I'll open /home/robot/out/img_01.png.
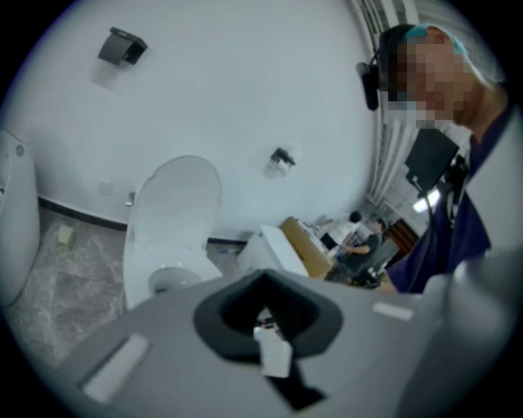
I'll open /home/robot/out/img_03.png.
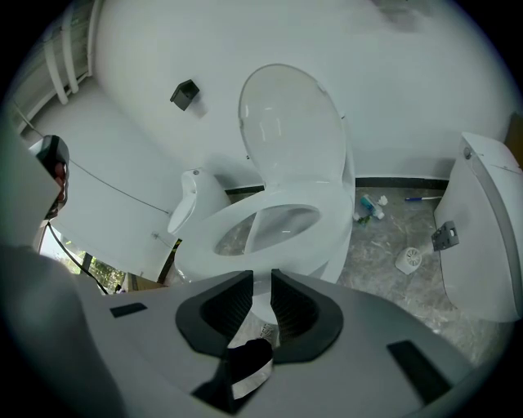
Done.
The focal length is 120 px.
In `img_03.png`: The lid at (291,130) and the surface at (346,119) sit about 168 mm from each other.
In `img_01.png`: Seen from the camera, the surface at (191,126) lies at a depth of 503 mm.
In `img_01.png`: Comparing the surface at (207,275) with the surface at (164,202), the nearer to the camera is the surface at (164,202).
